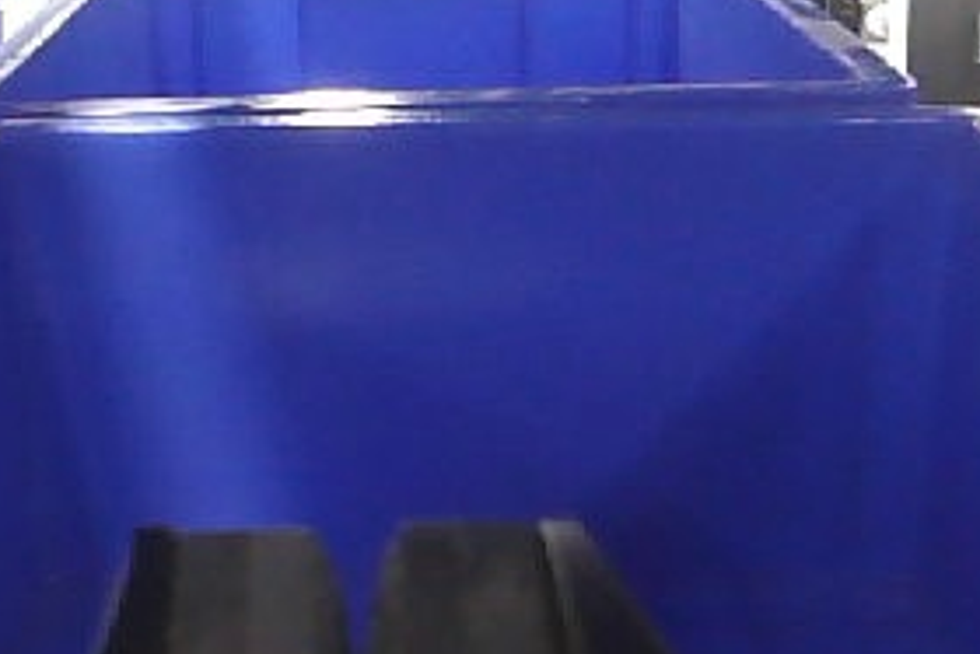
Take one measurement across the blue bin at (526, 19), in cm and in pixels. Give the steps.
Physical size ≈ 33.7 cm
Edges: (15, 38), (809, 9)
Apparent size = sqrt((809 - 15)^2 + (38 - 9)^2) = 795 px
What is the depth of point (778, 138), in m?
0.567
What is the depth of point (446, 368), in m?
0.587
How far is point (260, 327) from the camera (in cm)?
58.5
